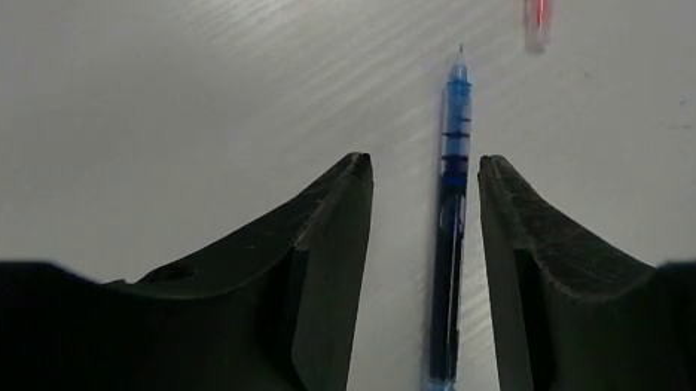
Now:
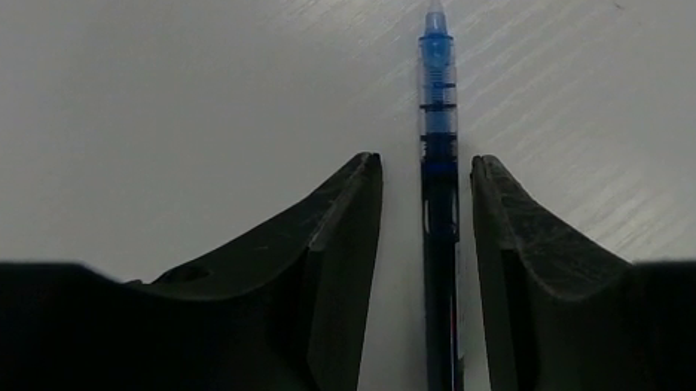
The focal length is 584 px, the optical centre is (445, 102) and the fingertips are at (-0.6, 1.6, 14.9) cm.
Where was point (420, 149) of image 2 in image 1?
[439, 166]
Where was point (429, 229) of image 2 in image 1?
[443, 228]
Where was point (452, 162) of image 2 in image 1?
[464, 178]
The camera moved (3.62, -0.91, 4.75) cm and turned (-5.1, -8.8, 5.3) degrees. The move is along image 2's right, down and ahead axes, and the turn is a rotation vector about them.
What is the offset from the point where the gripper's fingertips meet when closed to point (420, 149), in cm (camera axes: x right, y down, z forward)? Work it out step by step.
Same point in image 1: (439, 166)
Lens distortion: small
With the camera's turn undone = (439, 166) rotated by (5.1, 8.8, -5.3) degrees = (533, 110)
Shift in x = 533 - 420 = 113 px
Pixels from centre = 533 - 445 = 88 px
Depth = (focal length · move right - pixels from centre · move ahead) / shift = (584 · 3.62 - 88 · 4.75) / 113 = (2114.08 - 418) / 113 = 1696.08 / 113 = 15.0 cm
Right of the camera = (x - centre x) · depth / focal length = (420 - 445) · 15.0 / 584 = -0.6 cm
Down from the camera = (y - centre y) · depth / focal length = (149 - 102) · 15.0 / 584 = 1.2 cm
Offset = (right, down, depth) - fingertips = (-0.6, 1.2, 15.0) - (-0.6, 1.6, 14.9) = (0.0, -0.4, 0.1) cm
Between the fingers? yes
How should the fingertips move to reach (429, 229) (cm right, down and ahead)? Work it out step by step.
Same point in image 1: (443, 228)
Lens distortion: small
With the camera's turn undone = (443, 228) rotated by (5.1, 8.8, -5.3) degrees = (542, 171)
Shift in x = 542 - 429 = 113 px
Pixels from centre = 542 - 445 = 97 px
Depth = (focal length · move right - pixels from centre · move ahead) / shift = (584 · 3.62 - 97 · 4.75) / 113 = (2114.08 - 460.75) / 113 = 1653.33 / 113 = 14.6 cm
Right of the camera = (x - centre x) · depth / focal length = (429 - 445) · 14.6 / 584 = -0.4 cm
Down from the camera = (y - centre y) · depth / focal length = (229 - 102) · 14.6 / 584 = 3.2 cm
Offset = (right, down, depth) - fingertips = (-0.4, 3.2, 14.6) - (-0.6, 1.6, 14.9) = (0.2, 1.6, -0.3) cm
Between the fingers? yes
